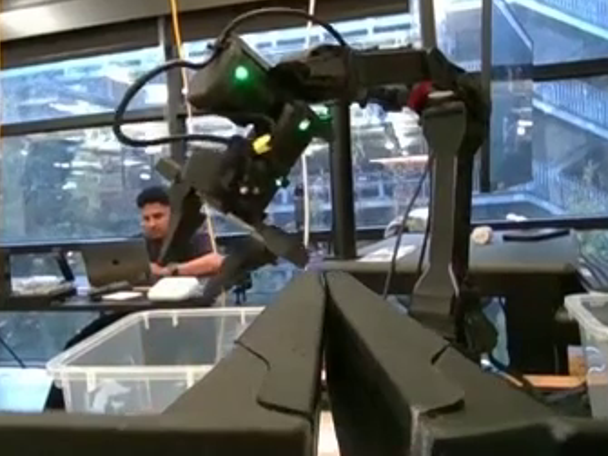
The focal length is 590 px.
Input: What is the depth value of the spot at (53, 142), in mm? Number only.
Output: 3425
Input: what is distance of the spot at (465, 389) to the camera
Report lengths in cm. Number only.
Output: 6.5
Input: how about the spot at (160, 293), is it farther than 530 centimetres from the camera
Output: No
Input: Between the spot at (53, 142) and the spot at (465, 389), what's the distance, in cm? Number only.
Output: 373.5
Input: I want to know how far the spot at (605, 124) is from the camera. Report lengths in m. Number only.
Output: 3.153
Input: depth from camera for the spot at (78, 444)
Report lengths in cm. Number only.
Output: 3.5
